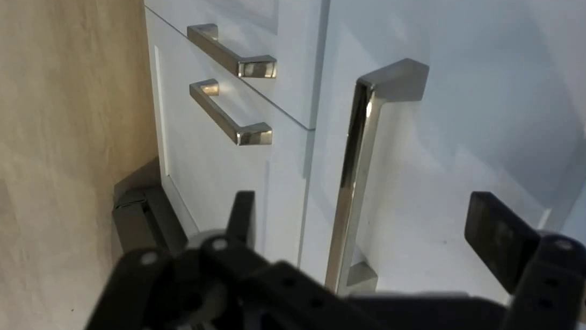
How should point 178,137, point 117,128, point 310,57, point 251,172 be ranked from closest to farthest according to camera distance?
point 310,57, point 251,172, point 178,137, point 117,128

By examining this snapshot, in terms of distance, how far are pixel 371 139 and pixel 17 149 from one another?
2.815ft

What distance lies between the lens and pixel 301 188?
0.314m

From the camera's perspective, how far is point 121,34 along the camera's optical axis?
795mm

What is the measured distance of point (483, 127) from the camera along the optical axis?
0.545 ft

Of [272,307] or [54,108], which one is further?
[54,108]

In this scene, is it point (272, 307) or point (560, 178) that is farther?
point (560, 178)

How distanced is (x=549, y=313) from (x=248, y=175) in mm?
346

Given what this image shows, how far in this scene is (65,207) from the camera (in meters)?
0.910

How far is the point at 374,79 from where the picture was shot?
178 mm

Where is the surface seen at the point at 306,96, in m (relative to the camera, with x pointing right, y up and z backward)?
(0.010, 0.048, -0.278)

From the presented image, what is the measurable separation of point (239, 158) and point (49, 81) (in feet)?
1.869

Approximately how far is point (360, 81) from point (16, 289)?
1091mm

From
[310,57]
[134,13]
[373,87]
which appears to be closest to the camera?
[373,87]

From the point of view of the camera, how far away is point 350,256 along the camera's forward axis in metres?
0.230

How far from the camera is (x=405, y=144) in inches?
8.10

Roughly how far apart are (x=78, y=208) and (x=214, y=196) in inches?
21.71

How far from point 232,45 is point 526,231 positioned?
1.024 feet

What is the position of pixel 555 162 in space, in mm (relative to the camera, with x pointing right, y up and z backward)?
(95, 1, -145)

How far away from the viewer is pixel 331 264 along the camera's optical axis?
0.239m

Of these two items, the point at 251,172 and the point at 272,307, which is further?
the point at 251,172

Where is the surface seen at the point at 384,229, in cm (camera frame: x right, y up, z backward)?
(5.4, -3.8, -23.4)

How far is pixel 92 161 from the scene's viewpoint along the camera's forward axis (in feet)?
2.918
